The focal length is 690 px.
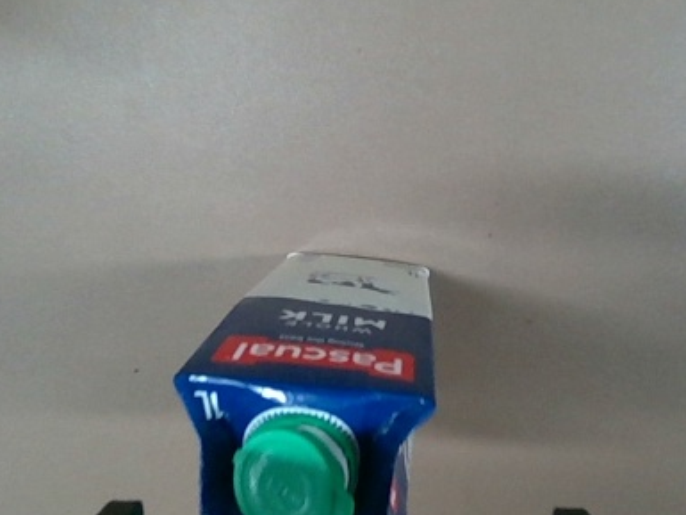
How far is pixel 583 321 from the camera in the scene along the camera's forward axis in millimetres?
360

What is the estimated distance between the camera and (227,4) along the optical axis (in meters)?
0.350

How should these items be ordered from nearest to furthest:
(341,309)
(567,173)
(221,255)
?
(341,309)
(567,173)
(221,255)

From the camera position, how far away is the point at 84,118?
36.6cm

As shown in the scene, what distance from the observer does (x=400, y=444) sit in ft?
0.580

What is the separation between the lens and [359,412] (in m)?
0.176

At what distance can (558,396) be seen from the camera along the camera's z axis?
36.8 centimetres

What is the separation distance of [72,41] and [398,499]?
11.33 inches

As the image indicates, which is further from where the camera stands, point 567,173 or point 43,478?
point 43,478

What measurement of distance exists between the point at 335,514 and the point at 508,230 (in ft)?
0.736

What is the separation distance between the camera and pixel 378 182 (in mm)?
358

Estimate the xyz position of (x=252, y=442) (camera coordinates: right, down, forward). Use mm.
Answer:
(-22, 45, 169)

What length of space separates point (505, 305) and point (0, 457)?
0.298 m

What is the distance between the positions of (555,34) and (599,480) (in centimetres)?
24.1

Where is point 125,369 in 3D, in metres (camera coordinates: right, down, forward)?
(-0.119, 0.062, 0.387)

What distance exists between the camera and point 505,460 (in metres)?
0.376

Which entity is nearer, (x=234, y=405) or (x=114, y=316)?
(x=234, y=405)

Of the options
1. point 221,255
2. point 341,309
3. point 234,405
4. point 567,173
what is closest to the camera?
point 234,405

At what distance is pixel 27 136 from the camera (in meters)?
0.370

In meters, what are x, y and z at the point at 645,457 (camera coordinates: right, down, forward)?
(0.169, 0.111, 0.369)

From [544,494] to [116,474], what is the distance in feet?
0.799

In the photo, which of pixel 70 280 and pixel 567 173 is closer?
pixel 567 173

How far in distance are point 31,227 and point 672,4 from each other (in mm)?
347
